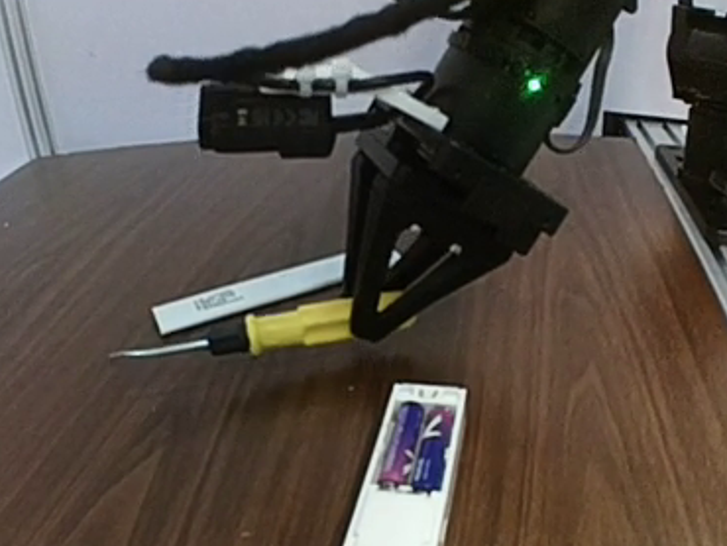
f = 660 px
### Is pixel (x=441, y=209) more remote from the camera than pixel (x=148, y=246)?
No.

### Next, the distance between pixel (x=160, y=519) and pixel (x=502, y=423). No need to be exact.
15 cm.

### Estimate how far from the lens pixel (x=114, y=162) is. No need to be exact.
69 cm.

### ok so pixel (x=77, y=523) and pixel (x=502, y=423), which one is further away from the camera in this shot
Pixel (x=502, y=423).

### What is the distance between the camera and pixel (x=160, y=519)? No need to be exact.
23 cm.

